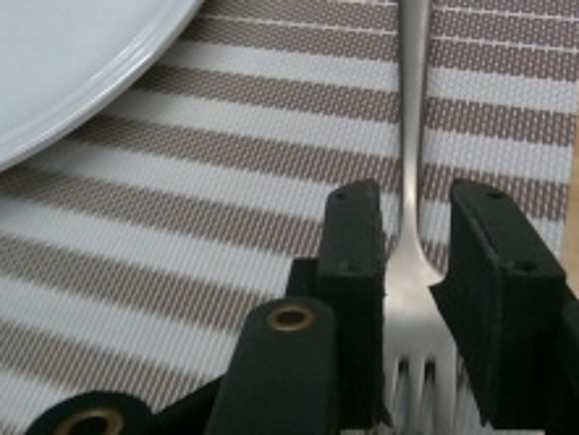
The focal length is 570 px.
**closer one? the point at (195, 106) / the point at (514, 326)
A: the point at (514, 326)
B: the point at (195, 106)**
A

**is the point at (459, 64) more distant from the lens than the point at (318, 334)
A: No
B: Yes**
B

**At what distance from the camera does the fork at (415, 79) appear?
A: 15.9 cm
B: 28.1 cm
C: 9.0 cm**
A

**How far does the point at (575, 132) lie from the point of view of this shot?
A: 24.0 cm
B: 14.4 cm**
B

